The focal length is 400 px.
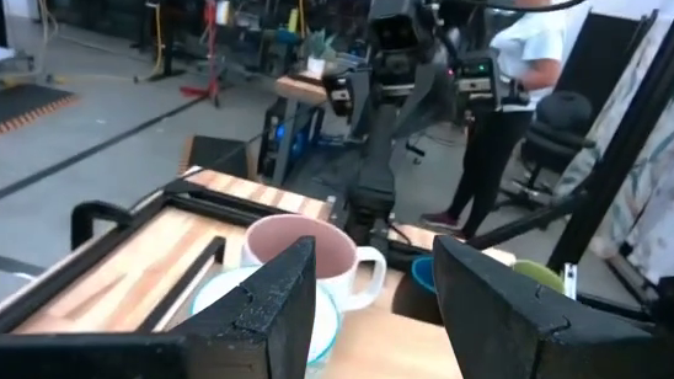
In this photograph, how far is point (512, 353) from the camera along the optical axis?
0.220 feet

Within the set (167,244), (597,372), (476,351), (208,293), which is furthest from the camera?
(167,244)

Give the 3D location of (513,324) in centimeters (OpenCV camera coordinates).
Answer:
(3.0, 2.3, 6.6)

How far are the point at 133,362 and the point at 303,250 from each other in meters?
0.059

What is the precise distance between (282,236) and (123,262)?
1.416 feet

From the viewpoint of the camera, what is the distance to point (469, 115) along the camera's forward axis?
0.408 metres

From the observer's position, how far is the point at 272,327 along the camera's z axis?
2.43 inches

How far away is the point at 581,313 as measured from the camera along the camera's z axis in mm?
64

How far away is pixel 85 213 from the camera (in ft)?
2.247

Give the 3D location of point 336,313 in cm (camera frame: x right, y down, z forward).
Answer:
(0.0, 7.8, 25.2)

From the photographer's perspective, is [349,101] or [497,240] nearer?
[349,101]

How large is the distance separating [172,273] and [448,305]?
0.640 m

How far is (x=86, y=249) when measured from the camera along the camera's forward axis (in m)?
0.630

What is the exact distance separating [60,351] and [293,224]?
311mm

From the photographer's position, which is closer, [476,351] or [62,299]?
[476,351]

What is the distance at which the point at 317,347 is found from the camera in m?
0.220

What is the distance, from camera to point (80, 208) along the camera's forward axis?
26.81 inches

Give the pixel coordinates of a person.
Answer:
(533, 48)
